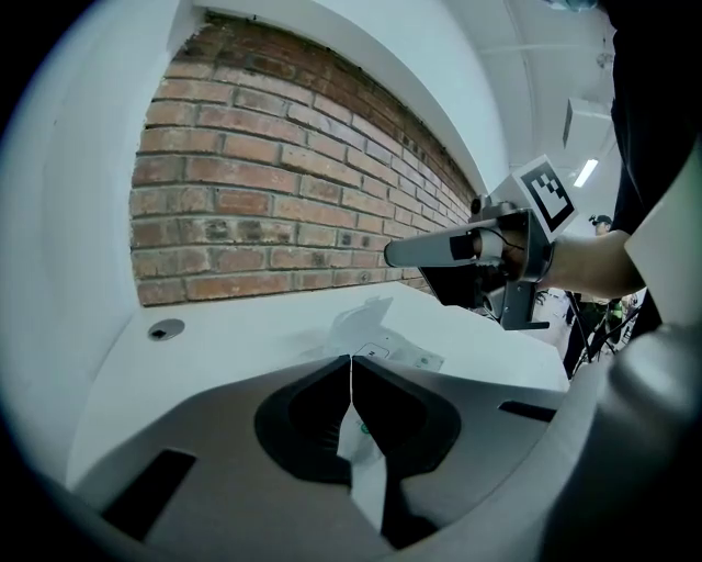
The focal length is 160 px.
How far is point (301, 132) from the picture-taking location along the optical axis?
0.308m

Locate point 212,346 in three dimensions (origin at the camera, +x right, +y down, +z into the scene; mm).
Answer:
(-208, 102, 193)

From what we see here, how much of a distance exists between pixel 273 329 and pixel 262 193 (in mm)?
281

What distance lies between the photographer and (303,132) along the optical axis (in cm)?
31.1

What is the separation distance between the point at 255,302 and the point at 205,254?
148 millimetres

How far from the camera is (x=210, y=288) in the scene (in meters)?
0.291

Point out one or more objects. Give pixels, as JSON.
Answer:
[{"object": "pack", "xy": [362, 452]}]

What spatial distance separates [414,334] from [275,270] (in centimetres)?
35.0

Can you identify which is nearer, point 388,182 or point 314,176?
point 314,176

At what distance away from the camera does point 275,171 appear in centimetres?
30.9

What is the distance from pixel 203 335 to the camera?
0.206 metres

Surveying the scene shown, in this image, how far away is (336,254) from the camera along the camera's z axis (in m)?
0.476

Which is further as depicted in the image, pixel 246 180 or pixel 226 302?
pixel 226 302

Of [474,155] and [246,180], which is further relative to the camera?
[474,155]

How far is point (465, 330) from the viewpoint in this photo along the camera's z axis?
0.370 metres

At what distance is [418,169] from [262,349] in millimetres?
811

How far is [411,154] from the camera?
55.8 centimetres

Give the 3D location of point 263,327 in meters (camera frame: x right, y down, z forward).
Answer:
(-0.157, 0.089, 0.270)
